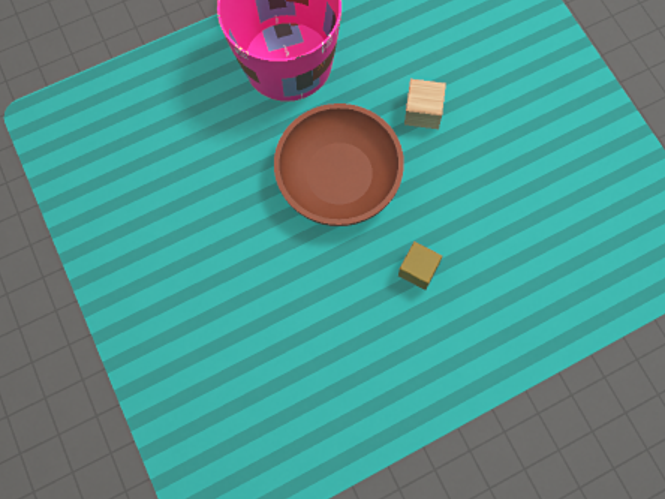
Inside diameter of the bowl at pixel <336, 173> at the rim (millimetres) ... 82 mm
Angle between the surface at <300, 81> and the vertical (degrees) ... 7 deg
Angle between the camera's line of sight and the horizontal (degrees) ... 74 deg
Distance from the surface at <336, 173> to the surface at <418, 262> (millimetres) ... 92 mm
